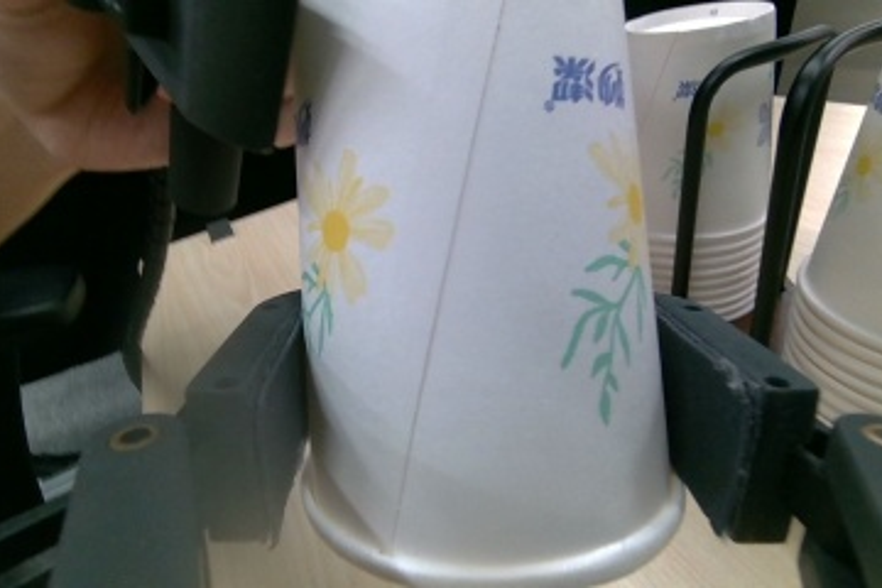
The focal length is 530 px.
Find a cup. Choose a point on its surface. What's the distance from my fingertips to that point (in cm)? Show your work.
Where the fingertips would meet: at (472, 324), depth ≈ 11.2 cm
Cup: at (486, 481), depth ≈ 6.0 cm
Forward = object depth − fingertip depth = 6.0 − 11.2 = -5.2 cm
Right of the fingertips ≈ -0.2 cm
Down from the fingertips ≈ 1.5 cm
Straight-line distance = √(forward² + right² + down²) = √((-5.2)² + (-0.2)² + 1.5²) = 5.4 cm
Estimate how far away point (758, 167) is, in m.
0.207
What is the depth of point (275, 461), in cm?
6.4
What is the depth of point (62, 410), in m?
1.159
